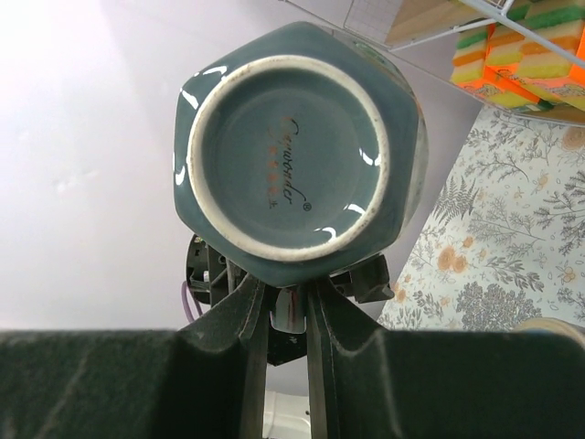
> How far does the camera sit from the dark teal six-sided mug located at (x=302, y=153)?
about 8.3 centimeters
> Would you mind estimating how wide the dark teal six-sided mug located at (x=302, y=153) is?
about 6.3 centimeters
